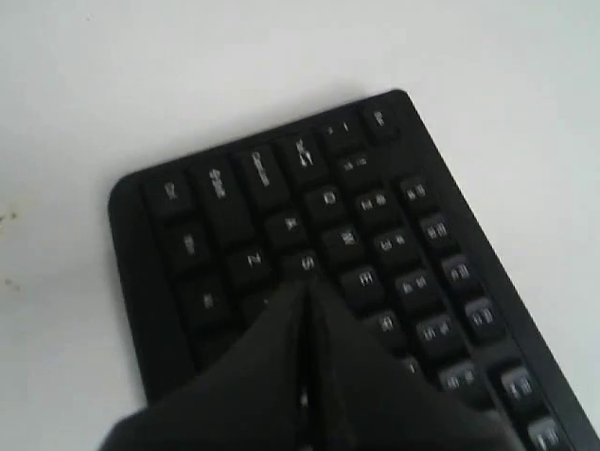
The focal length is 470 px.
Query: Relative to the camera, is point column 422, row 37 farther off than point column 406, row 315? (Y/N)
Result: Y
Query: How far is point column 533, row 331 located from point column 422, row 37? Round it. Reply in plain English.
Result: Just about 6 in.
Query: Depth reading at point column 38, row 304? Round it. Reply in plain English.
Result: I'd say 7 in.
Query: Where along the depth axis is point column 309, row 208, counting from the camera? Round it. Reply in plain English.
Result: Approximately 7 in.
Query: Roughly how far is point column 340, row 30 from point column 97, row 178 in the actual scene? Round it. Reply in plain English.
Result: Around 6 in.
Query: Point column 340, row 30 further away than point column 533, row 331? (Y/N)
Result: Y
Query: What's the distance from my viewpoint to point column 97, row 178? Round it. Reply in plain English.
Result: The camera is 8 in from point column 97, row 178.
